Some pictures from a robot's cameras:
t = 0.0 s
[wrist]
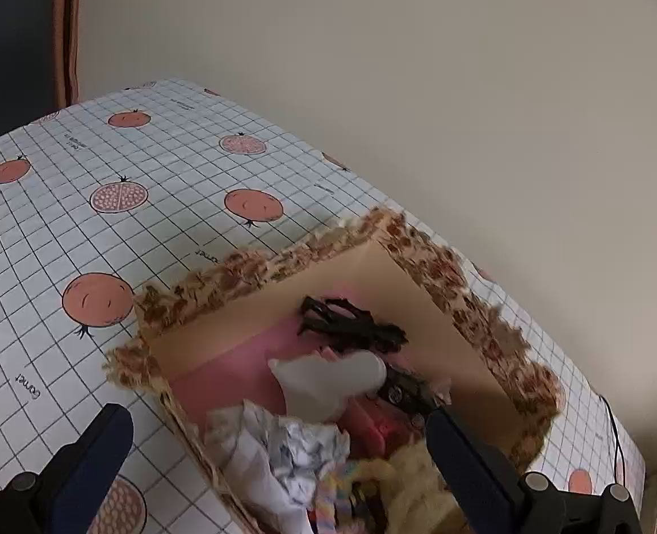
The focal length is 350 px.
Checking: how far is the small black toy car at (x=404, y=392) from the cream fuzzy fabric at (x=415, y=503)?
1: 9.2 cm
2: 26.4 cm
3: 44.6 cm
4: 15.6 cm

1

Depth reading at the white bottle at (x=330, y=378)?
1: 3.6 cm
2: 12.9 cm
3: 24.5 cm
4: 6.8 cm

3

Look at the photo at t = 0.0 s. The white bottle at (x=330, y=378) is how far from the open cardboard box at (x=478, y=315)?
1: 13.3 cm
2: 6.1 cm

1

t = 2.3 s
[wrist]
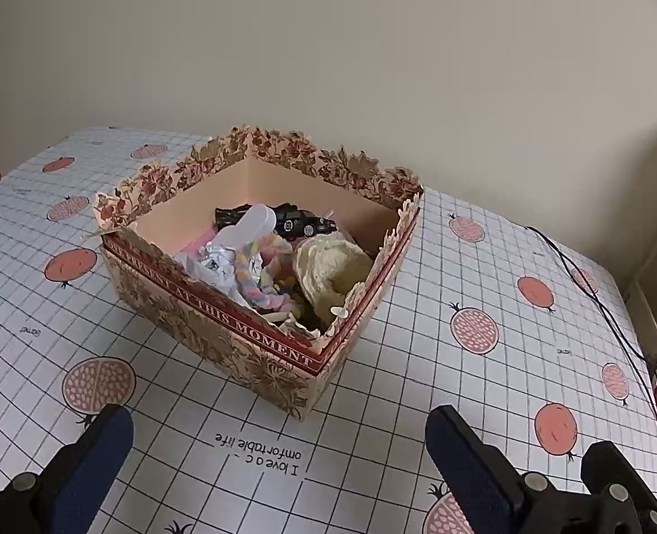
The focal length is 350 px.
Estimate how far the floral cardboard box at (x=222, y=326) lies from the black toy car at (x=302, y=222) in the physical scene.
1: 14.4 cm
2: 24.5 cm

1

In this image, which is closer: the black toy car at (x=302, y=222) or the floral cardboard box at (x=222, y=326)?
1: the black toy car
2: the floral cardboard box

2

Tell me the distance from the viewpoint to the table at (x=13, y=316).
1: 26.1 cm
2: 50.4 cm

1

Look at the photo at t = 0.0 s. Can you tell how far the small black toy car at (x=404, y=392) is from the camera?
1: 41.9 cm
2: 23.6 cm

2

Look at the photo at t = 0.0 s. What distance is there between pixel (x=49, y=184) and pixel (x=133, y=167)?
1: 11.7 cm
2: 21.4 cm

1

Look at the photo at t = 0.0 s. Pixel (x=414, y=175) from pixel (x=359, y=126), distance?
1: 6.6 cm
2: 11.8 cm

2

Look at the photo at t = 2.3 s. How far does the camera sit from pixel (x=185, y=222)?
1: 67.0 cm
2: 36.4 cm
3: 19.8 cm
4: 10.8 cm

2

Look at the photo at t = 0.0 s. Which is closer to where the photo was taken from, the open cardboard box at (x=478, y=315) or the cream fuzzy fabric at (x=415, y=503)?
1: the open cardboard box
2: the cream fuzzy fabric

2

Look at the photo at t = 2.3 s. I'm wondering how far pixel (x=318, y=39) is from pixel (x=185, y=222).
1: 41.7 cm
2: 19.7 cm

1

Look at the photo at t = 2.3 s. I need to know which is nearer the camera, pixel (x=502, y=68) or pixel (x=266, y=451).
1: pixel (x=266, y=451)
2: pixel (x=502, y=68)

1

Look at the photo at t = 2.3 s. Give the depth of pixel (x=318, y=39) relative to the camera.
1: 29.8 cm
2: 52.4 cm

2

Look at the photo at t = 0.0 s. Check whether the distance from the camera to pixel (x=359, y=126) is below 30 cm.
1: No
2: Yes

1

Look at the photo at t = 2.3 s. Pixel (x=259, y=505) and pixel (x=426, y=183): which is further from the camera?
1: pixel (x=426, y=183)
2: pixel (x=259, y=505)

1

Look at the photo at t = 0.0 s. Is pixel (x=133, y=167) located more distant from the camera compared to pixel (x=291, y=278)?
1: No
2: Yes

2

